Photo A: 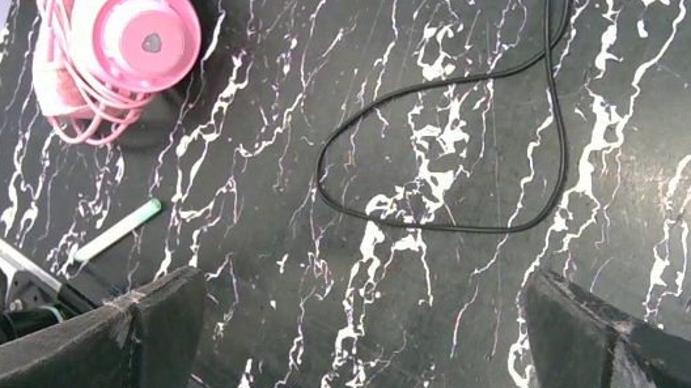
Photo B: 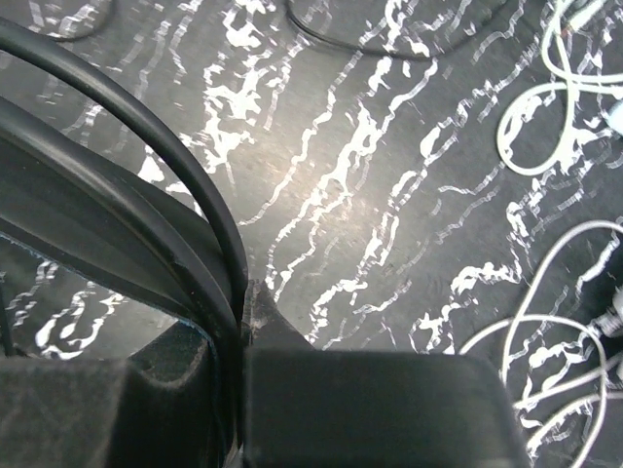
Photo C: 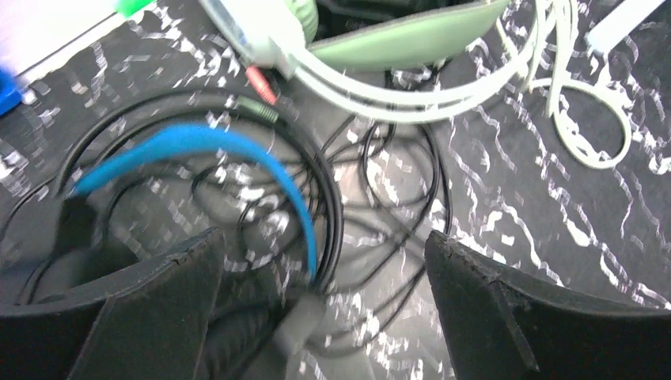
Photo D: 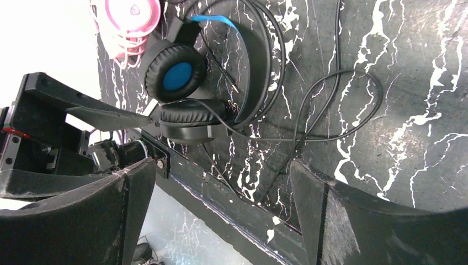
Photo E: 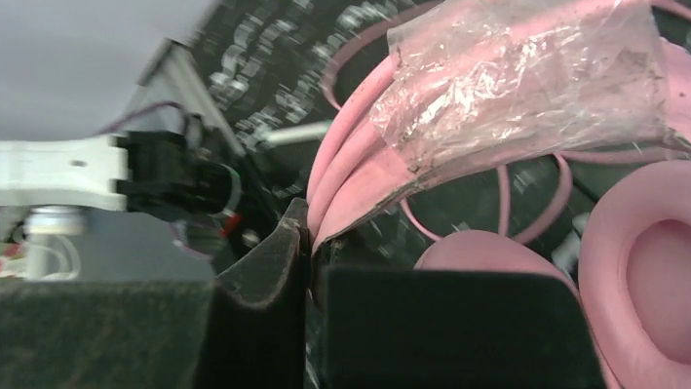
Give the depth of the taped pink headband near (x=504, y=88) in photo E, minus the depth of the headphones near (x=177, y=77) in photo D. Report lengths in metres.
-0.285 meters
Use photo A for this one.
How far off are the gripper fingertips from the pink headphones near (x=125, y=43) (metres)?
0.406 meters
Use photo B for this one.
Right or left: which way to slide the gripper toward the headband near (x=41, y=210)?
left
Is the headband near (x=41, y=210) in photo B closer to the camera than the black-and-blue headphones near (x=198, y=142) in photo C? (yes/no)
yes
